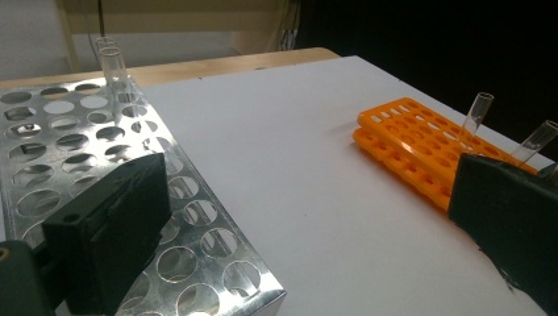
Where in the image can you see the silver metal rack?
(99, 171)

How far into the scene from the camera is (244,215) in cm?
26.3

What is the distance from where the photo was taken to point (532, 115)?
2.960ft

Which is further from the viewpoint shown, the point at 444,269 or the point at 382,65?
the point at 382,65

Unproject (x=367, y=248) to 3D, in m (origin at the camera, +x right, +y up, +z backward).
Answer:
(0.082, -0.083, -0.263)

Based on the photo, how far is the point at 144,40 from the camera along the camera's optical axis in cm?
216.5

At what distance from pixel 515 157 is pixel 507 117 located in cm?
80.3

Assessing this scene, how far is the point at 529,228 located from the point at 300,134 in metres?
0.318

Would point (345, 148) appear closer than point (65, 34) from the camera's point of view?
Yes

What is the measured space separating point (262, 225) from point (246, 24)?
5.708ft

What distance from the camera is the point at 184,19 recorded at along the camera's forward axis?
1.518 meters

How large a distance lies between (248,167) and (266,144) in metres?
0.050

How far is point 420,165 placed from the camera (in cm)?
30.9

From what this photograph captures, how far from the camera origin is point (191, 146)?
0.320m

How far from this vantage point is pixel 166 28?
1495mm

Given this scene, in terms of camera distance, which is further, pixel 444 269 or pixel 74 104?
pixel 444 269

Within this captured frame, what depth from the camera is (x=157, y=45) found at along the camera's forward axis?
7.020ft

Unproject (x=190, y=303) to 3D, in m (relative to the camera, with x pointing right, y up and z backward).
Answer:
(-0.041, -0.067, -0.130)
